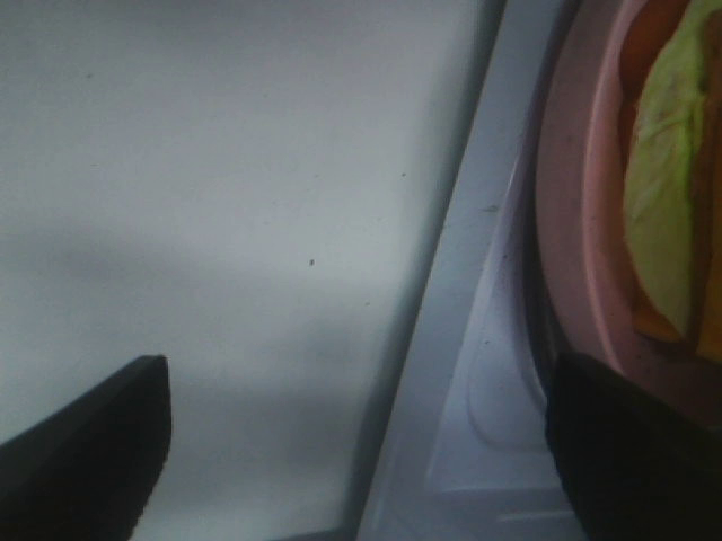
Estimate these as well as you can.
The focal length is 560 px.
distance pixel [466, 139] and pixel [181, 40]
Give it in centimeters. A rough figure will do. 13 cm
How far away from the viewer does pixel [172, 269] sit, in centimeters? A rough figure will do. 20 cm
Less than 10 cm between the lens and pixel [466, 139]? no
